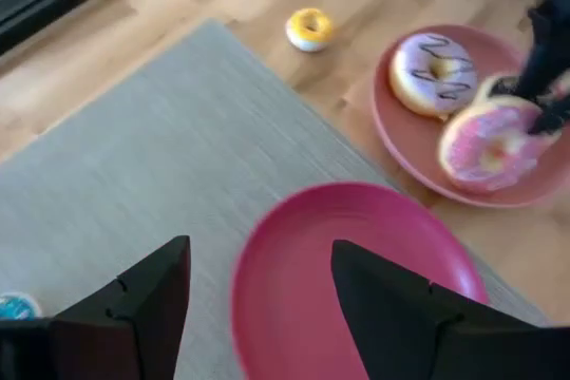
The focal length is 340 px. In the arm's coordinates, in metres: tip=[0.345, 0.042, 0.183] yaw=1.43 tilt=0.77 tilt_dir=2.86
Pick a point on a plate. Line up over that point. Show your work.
Plate: pixel (401, 126)
Spot straight below the gripper: (219, 307)
Gap right in the image ~ 0.169 m
Gap up in the image ~ 0.162 m
Image right, in the arm's axes = (cos(yaw), sin(yaw)) = (cos(1.43), sin(1.43)) = (0.140, 0.990)
Image up, in the arm's axes = (-sin(yaw), cos(yaw)) = (-0.990, 0.140)
Move = gap right * image right + gap up * image up = 0.169 * (0.140, 0.990) + 0.162 * (-0.990, 0.140) = (-0.137, 0.190) m
Target = tip + move = (0.345, 0.042) + (-0.137, 0.190) = (0.208, 0.232) m
Length of the move = sqrt((-0.137)**2 + 0.190**2) = 0.234 m
Lined up already (within 0.02 m)? 0.234 >= 0.02, so no
